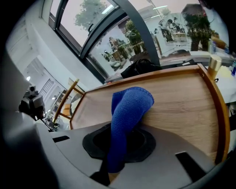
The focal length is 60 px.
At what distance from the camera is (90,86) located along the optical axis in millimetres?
882

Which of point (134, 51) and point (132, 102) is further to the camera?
point (134, 51)

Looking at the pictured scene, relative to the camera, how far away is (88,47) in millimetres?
528

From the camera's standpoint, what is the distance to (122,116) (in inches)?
2.61

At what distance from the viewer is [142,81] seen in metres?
0.15

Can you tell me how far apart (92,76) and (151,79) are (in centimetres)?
99.6

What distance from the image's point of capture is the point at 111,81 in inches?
37.85

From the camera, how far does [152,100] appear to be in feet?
0.26

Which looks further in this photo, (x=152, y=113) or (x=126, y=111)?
(x=152, y=113)

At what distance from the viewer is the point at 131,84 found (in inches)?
6.53

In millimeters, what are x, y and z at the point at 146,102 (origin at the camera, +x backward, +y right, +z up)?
(-72, 35, -11)

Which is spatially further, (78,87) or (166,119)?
(78,87)

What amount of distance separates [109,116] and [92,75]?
3.170 feet

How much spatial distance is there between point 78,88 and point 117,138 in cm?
133.7

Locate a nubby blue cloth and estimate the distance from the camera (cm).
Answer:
(127,107), 6.9 cm

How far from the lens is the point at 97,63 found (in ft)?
3.06

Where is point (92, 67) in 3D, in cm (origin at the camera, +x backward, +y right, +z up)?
(-87.5, -50.1, 46.5)
